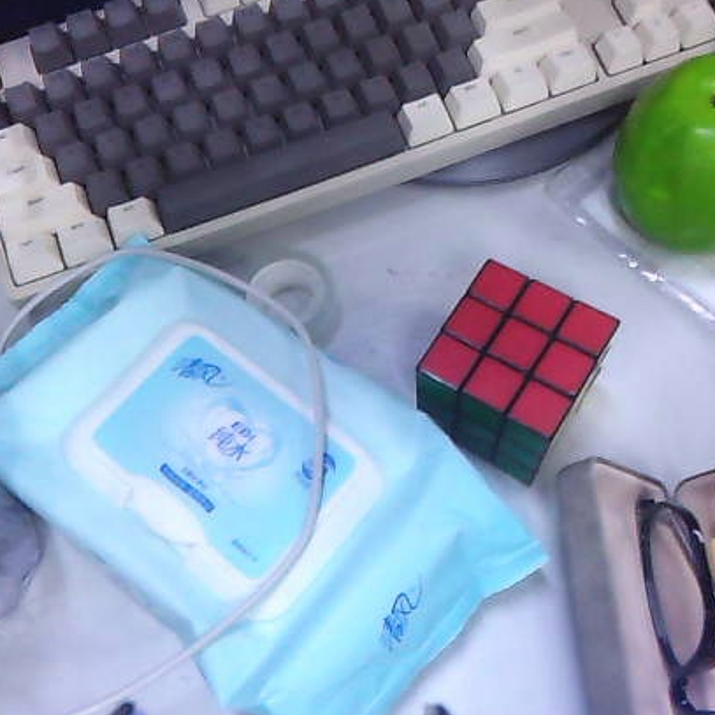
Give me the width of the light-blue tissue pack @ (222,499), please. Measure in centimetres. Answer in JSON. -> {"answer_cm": 12}
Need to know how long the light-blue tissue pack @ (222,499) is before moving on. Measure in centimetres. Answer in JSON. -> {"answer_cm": 21}
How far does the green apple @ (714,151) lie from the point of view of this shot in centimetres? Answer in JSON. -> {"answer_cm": 31}
